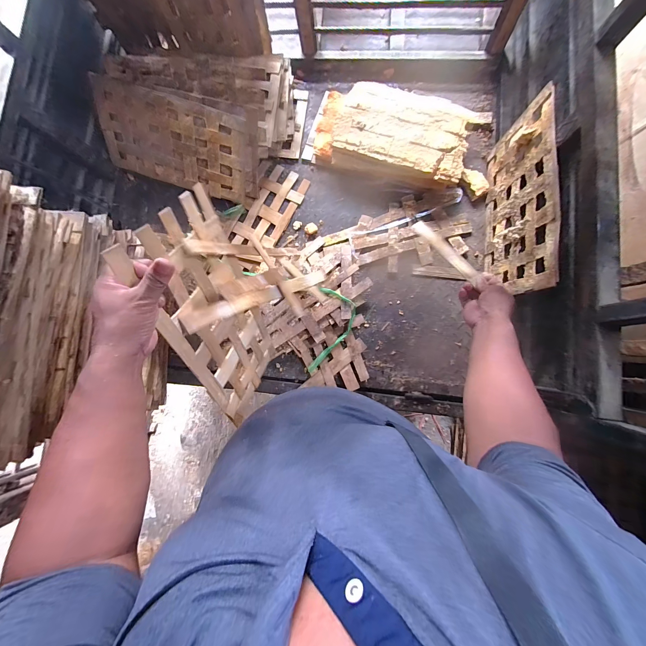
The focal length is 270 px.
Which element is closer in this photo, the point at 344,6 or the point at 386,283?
the point at 386,283

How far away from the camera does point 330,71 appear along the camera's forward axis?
91.5 centimetres

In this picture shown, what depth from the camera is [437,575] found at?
167 mm

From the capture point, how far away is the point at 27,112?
65.6 cm

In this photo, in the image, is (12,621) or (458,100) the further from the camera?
(458,100)

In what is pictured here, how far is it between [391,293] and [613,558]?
0.68 metres

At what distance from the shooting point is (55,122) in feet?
2.37

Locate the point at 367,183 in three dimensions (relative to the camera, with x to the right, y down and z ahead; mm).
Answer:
(138, -436, 860)

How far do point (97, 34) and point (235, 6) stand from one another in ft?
1.58

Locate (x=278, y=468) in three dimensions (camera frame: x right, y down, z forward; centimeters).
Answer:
(-4.9, 15.9, 30.0)

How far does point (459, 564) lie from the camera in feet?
0.57

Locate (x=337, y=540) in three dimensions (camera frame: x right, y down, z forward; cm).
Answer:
(1.0, 15.1, 19.1)

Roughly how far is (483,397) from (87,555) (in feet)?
1.73

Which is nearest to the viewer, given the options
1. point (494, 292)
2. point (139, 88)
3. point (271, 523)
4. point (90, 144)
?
point (271, 523)

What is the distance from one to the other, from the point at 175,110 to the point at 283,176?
323mm

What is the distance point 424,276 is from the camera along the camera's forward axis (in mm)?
828

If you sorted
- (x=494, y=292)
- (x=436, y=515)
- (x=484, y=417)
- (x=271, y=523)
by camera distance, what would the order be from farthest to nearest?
(x=494, y=292)
(x=484, y=417)
(x=271, y=523)
(x=436, y=515)

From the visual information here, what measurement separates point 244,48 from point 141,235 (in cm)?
86.0

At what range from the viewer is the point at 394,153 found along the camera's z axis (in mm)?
775

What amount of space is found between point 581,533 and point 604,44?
0.82 meters

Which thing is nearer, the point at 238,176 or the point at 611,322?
the point at 611,322

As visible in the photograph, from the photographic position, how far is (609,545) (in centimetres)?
18.3

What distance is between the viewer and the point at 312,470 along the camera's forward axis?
0.27 metres
